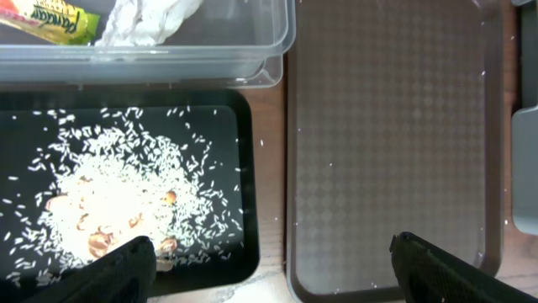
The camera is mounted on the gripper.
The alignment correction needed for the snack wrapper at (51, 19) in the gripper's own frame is 19.8 centimetres to the left and 7.2 centimetres up.
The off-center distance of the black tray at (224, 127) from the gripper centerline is 4.9 centimetres to the left.
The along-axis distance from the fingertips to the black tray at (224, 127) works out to 20.6 centimetres.
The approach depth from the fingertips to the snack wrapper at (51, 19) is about 20.1 centimetres.
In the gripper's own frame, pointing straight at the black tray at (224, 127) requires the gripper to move down.
